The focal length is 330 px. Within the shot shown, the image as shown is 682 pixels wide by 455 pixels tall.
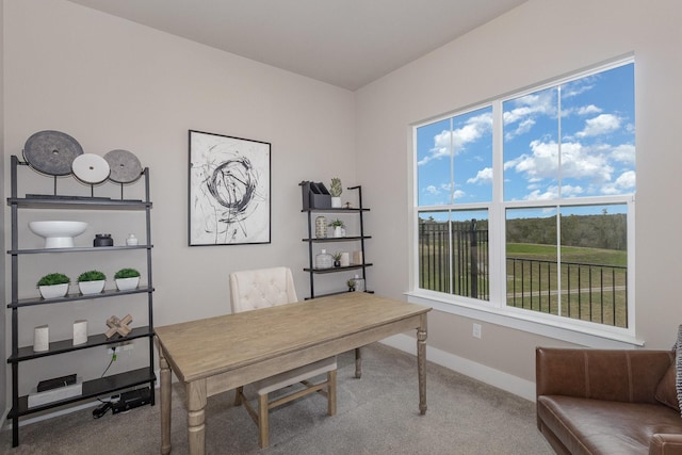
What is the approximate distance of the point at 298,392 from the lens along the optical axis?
207 centimetres

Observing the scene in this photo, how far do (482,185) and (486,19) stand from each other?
51.2 inches

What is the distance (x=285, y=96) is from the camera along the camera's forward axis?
3383 millimetres

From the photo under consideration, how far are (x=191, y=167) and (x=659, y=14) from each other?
3.28 meters

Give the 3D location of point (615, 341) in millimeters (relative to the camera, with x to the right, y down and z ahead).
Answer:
(1651, 686, 1967)

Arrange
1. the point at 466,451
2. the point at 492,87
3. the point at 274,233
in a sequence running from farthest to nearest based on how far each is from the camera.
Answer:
1. the point at 274,233
2. the point at 492,87
3. the point at 466,451

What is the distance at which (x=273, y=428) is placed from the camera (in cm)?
205

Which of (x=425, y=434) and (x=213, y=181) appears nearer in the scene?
(x=425, y=434)

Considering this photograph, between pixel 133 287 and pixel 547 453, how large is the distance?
110 inches

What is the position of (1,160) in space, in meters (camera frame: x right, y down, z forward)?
(-2.18, -0.43, 2.10)

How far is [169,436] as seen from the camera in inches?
71.4

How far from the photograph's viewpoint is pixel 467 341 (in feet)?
9.16

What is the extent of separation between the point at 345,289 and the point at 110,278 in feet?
7.42

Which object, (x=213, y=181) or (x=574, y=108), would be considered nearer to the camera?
(x=574, y=108)

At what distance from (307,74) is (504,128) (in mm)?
2048

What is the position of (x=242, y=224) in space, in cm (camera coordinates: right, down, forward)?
(-93, -3, 307)

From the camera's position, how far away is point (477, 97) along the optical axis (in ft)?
8.84

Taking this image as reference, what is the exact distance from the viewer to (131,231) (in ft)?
8.30

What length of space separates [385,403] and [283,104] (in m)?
2.87

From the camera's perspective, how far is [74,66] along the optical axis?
7.64ft

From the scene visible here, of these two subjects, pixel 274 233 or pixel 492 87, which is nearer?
pixel 492 87

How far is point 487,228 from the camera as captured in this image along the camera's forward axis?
2742mm

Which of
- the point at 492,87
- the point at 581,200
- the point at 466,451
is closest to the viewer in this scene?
the point at 466,451
